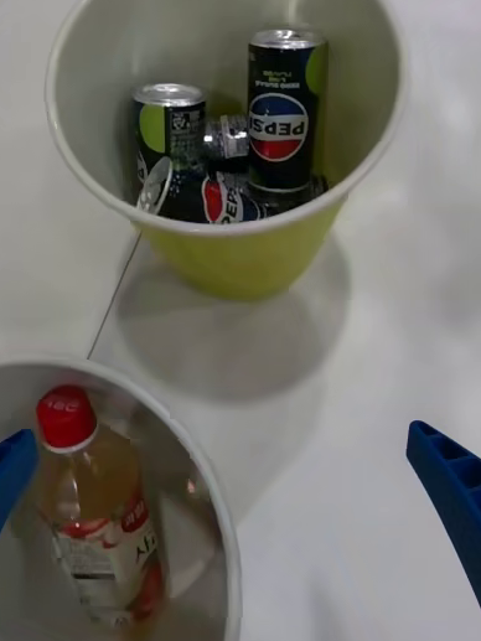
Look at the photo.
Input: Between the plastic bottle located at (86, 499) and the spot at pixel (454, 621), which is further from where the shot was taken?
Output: The spot at pixel (454, 621).
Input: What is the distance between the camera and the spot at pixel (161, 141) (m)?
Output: Roughly 0.350 m.
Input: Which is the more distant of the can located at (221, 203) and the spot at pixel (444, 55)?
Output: The spot at pixel (444, 55).
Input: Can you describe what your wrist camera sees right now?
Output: Two round bins stand on a pale, smooth surface. The yellow-green one holds several dark Pepsi cans, and the whitish one at the lower left holds a red-capped bottle of amber liquid. Two blue gripper fingers show at the left and right edges of the view.
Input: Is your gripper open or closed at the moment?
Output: It is open, with the blue fingers spread wide apart.
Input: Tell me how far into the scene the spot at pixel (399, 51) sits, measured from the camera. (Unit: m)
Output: Roughly 0.271 m.
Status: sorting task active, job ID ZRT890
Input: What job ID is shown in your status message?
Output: ZRT890
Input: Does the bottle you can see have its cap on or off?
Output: The bottle's red cap is on.
